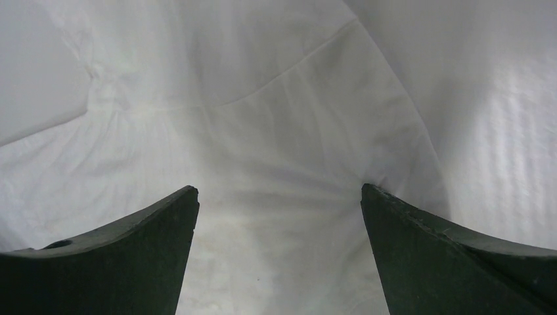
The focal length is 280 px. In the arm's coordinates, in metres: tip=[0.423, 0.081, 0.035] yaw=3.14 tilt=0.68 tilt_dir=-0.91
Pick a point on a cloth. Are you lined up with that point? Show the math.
Cloth: at (276, 131)
Where the gripper would land if lowered vertically: (295, 176)
Gap right in the picture ≈ -0.013 m
Gap up in the picture ≈ 0.026 m
Picture right, in the arm's axes = (cos(yaw), sin(yaw)) = (cos(3.14), sin(3.14)) = (-1.000, 0.002)
Picture up, in the arm's axes = (-sin(yaw), cos(yaw)) = (-0.002, -1.000)
Move = gap right × picture right + gap up × picture up = -0.013 × (-1.000, 0.002) + 0.026 × (-0.002, -1.000) = (0.013, -0.026) m
Target = tip + move = (0.423, 0.081) + (0.013, -0.026) = (0.436, 0.055) m
Distance to move = √(0.013² + (-0.026)²) = 0.029 m
Lined up (within 0.02 m)? 0.029 ≥ 0.02, so no
